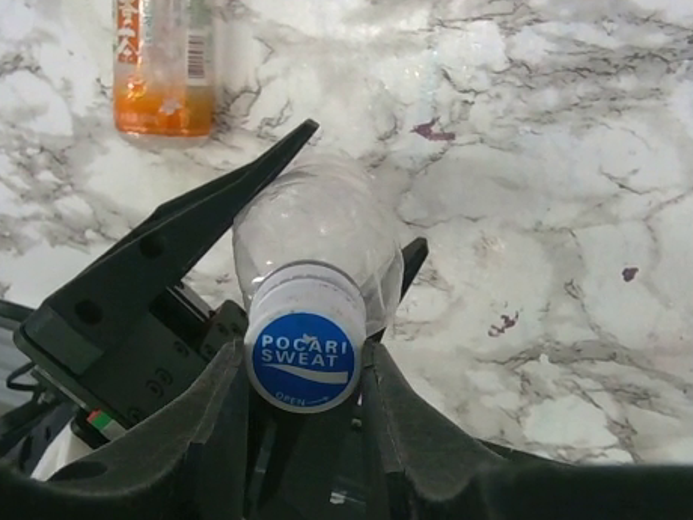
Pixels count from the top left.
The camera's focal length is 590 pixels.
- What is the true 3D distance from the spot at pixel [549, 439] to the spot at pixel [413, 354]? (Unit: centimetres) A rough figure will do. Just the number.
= 11
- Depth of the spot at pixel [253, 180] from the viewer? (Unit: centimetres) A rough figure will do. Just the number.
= 21
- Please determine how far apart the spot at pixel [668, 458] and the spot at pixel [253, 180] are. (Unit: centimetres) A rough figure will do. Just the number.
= 33
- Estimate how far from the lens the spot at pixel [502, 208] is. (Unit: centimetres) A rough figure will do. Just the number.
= 38
